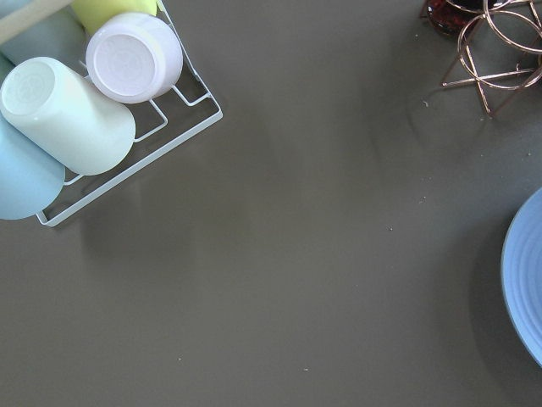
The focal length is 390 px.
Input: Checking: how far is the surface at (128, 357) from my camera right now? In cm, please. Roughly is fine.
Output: 39 centimeters
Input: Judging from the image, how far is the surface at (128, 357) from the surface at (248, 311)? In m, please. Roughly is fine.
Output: 0.13 meters
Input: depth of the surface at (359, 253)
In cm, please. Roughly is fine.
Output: 40 centimeters
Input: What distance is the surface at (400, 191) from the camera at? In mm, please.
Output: 412 millimeters
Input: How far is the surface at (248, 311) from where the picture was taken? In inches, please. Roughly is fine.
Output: 16 inches
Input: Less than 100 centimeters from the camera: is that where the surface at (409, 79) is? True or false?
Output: true
